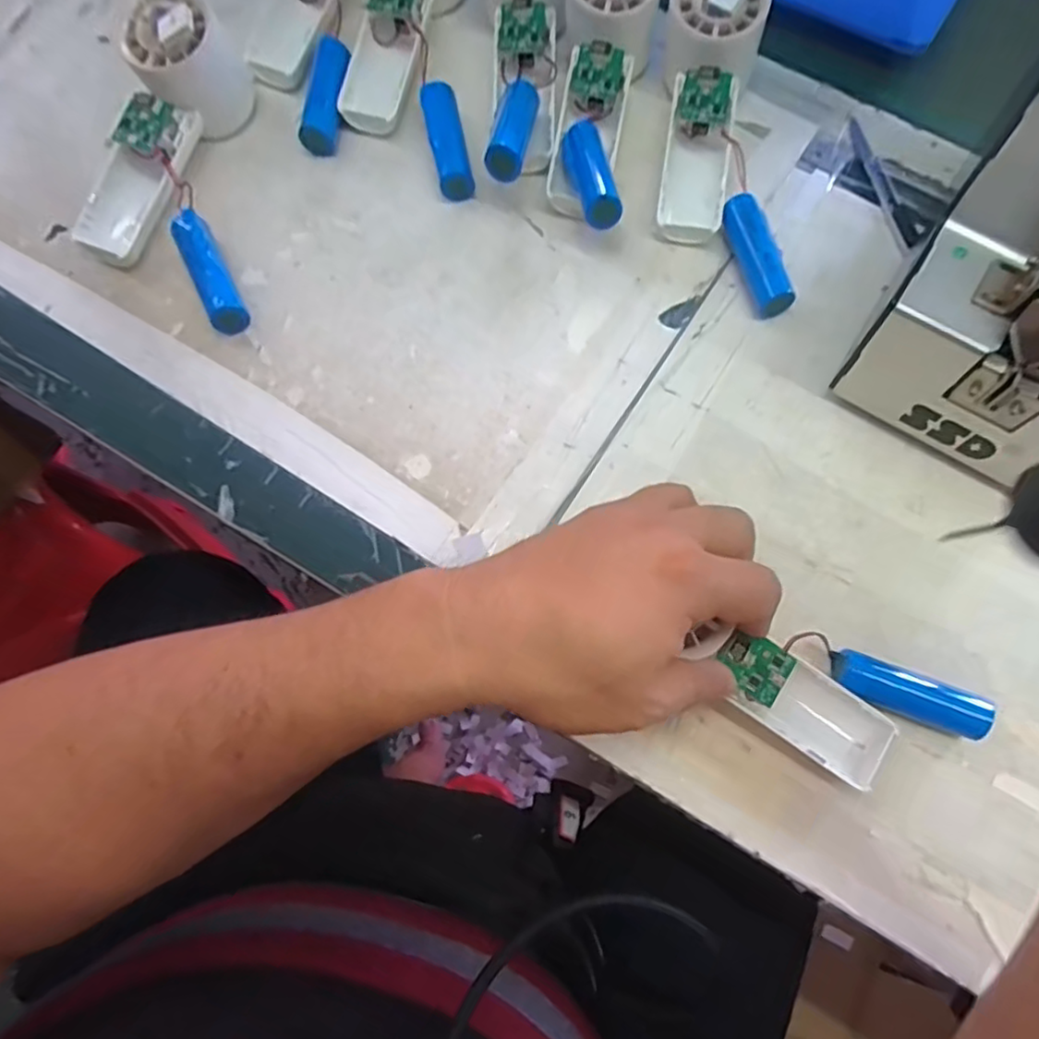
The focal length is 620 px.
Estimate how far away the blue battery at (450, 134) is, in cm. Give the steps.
Opposite edges: (433, 80), (460, 202)
Physical span ~ 7.8 cm
Span in pixels = sqrt((460 - 433)**2 + (202 - 80)**2) = 125 px
Depth = focal length * physical span / span in pixels = 620 * 7.8 / 125 = 38.7 cm
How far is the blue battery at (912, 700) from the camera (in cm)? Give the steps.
Opposite edges: (830, 666), (992, 725)
Physical span ~ 8.6 cm
Span in pixels = sqrt((992 - 830)**2 + (725 - 666)**2) = 172 px
Depth = focal length * physical span / span in pixels = 620 * 8.6 / 172 = 31.0 cm
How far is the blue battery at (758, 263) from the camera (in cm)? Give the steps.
Opposite edges: (733, 195), (780, 314)
Physical span ~ 7.7 cm
Span in pixels = sqrt((780 - 733)**2 + (314 - 195)**2) = 128 px
Depth = focal length * physical span / span in pixels = 620 * 7.7 / 128 = 37.3 cm
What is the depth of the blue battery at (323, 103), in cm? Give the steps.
Opposite edges: (332, 34), (315, 156)
Physical span ~ 7.9 cm
Span in pixels = sqrt((332 - 315)**2 + (156 - 34)**2) = 123 px
Depth = focal length * physical span / span in pixels = 620 * 7.9 / 123 = 39.8 cm
